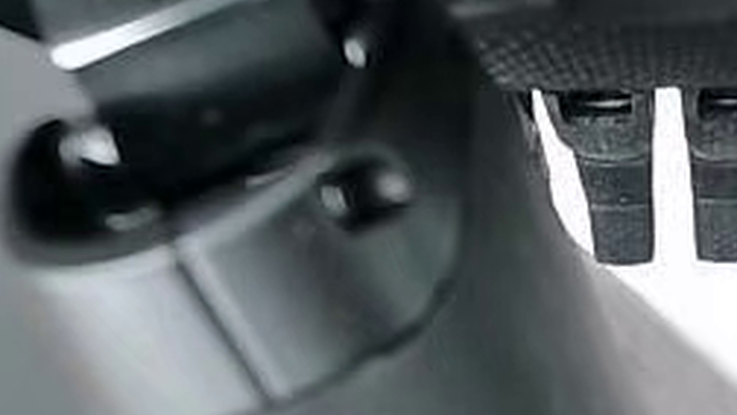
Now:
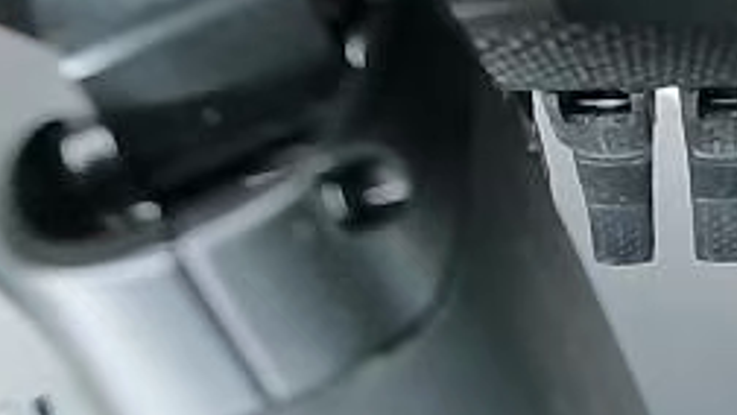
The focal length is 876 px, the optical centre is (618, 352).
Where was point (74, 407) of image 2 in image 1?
out of view
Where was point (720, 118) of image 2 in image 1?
on the gripper
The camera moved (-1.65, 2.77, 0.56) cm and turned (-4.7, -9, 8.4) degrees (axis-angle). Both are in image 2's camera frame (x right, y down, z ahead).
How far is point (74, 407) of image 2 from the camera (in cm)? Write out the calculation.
Match in image 1: out of view, so can't triangulate
Depth ≈ 25.2 cm
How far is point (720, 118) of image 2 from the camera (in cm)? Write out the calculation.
Match in image 1: it moves with the camera, so can't triangulate
Depth ≈ 13.9 cm
